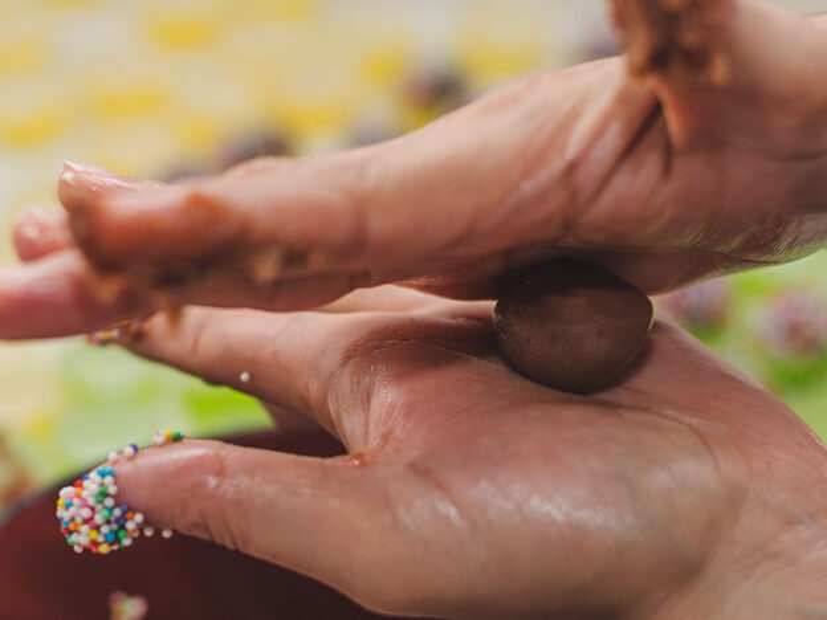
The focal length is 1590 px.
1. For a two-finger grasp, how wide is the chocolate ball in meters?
Somewhere near 0.025 meters.
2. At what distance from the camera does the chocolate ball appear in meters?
Roughly 0.252 meters from the viewpoint.
